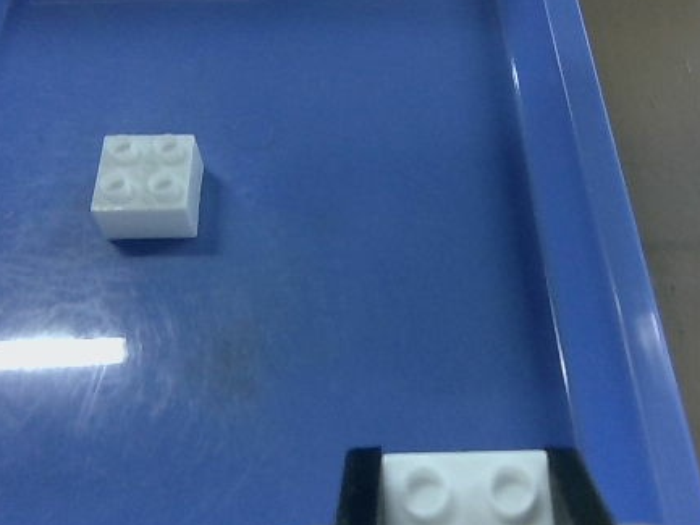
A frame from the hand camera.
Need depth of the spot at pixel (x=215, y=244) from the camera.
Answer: 10.8 in
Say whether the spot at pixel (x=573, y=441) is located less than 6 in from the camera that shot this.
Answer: No
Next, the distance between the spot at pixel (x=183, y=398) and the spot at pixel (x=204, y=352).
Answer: 0.6 in
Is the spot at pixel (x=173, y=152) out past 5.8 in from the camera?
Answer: Yes
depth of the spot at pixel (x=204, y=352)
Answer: 10.0 in
